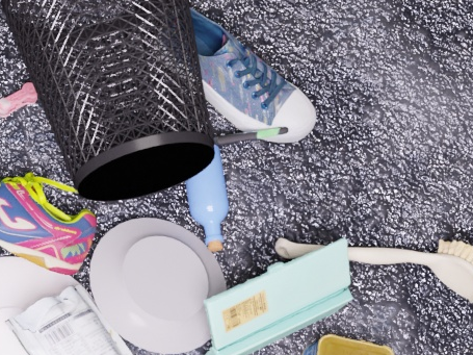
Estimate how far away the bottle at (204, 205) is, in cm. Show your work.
Edges: (218, 146), (213, 251)
True span ≈ 12.8 cm
Span in the image = sqrt((218 - 213)^2 + (251 - 146)^2) = 105 px
Focal length ≈ 950 px
Distance = focal length * true span / span in the image = 950 * 12.8 / 105 = 115.8 cm
